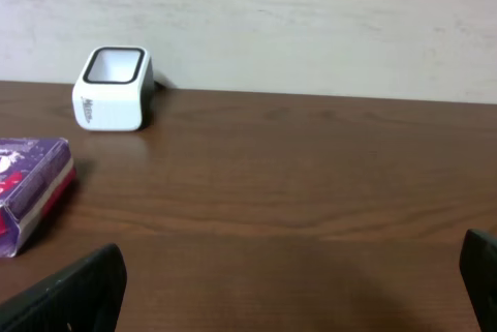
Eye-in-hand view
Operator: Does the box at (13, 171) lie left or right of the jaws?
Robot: left
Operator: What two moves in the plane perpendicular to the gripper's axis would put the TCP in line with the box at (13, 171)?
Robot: 23.6 cm left and 7.0 cm down
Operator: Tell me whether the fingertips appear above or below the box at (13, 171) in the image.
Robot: below
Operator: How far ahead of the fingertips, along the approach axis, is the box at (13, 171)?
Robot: around 18.1 cm
